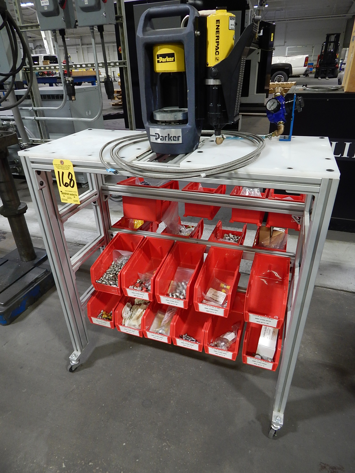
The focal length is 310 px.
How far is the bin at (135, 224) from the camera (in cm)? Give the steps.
Opposite edges: (116, 222), (157, 228)
Real span ≈ 22.6 cm
Apparent span = √((157 − 116)² + (228 − 222)²) = 41 px
Depth = focal length × real span / apparent span = 310 × 22.6 / 41 = 170.9 cm
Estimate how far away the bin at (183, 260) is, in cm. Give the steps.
Opposite edges: (187, 242), (170, 304)
Real span ≈ 27.8 cm
Apparent span = √((187 − 170)² + (304 − 242)²) = 64 px
Depth = focal length × real span / apparent span = 310 × 27.8 / 64 = 134.7 cm
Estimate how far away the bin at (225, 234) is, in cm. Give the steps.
Opposite edges: (212, 230), (245, 235)
Real span ≈ 16.5 cm
Apparent span = √((245 − 212)² + (235 − 230)²) = 33 px
Depth = focal length × real span / apparent span = 310 × 16.5 / 33 = 155.0 cm
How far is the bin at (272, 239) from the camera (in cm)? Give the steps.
Opposite edges: (255, 236), (287, 241)
Real span ≈ 15.5 cm
Apparent span = √((287 − 255)² + (241 − 236)²) = 32 px
Depth = focal length × real span / apparent span = 310 × 15.5 / 32 = 150.2 cm
